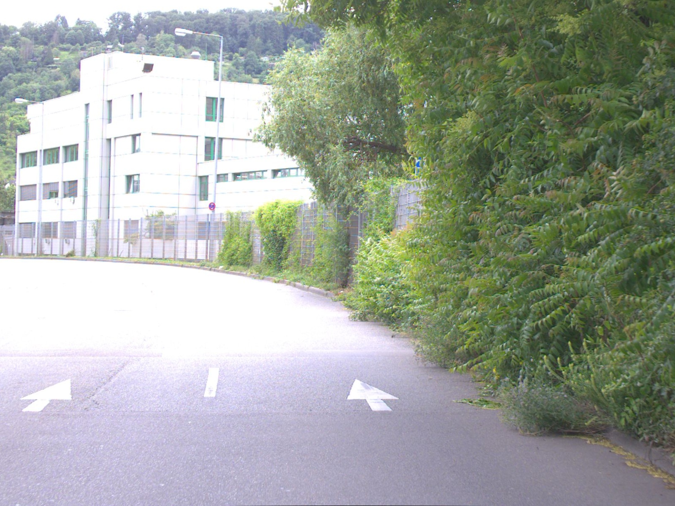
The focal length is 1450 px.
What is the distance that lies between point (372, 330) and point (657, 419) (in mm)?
15256

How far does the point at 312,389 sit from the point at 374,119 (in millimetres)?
21669

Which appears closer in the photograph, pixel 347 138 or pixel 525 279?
pixel 525 279

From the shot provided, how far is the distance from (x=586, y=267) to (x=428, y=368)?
6474mm

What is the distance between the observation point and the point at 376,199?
35.9 meters

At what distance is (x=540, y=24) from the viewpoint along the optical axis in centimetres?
1203

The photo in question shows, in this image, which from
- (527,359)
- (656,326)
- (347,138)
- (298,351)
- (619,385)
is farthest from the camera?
(347,138)

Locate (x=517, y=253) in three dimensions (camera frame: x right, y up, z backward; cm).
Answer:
(154, 0, -1239)

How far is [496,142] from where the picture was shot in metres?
12.6

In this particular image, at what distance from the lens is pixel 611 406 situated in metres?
10.3

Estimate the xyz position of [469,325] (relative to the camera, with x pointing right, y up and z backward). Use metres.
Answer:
(1.41, -0.77, -15.43)

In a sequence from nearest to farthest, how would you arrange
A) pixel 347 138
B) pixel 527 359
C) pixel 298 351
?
pixel 527 359 → pixel 298 351 → pixel 347 138

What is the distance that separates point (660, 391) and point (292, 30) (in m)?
8.75

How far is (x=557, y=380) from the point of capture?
11907 millimetres

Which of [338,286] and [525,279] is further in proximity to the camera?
[338,286]

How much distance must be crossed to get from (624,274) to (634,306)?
0.37 meters

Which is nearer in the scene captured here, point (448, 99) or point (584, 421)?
point (584, 421)

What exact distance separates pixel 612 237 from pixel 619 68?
1.75 meters

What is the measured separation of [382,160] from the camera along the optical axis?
37.6m

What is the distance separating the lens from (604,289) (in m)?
9.58

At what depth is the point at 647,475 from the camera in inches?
376

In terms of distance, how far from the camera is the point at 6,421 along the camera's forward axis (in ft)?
40.7

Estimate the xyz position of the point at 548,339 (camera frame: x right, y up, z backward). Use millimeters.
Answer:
(1805, -733, -12354)
